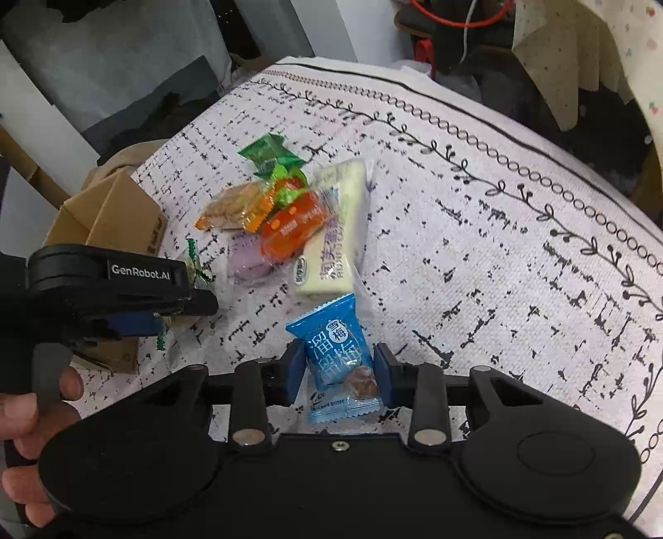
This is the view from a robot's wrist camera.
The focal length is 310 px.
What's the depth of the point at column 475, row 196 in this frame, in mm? 206 mm.
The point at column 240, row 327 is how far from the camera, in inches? 8 in.
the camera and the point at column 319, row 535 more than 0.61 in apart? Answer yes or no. Yes.
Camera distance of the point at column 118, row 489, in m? 0.03 m.
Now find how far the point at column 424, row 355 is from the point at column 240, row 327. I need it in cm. 13 cm.
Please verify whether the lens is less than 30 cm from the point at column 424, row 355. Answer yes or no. Yes.
